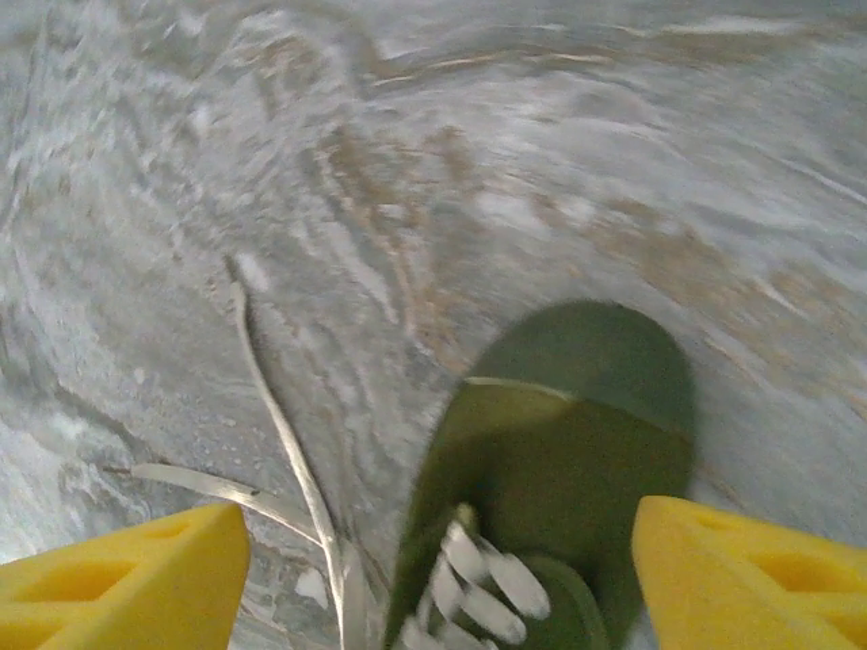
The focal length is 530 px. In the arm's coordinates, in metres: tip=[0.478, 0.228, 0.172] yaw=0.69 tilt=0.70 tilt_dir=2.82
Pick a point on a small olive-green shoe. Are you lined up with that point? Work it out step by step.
Small olive-green shoe: at (566, 425)
Where the gripper would land if lowered vertically: (562, 457)
Error right in the picture ≈ 0.003 m
Error up in the picture ≈ 0.011 m
Picture right, in the arm's axes = (cos(yaw), sin(yaw)) = (cos(0.69), sin(0.69)) = (0.771, 0.637)
Picture up, in the arm's axes = (-sin(yaw), cos(yaw)) = (-0.637, 0.771)
Move = error right · picture right + error up · picture up = 0.003 · (0.771, 0.637) + 0.011 · (-0.637, 0.771) = (-0.005, 0.010) m
New position = tip + move = (0.478, 0.228) + (-0.005, 0.010) = (0.473, 0.238) m
Length of the move = √((-0.005)² + 0.010²) = 0.011 m
Lined up (within 0.02 m)? 0.011 < 0.02, so yes
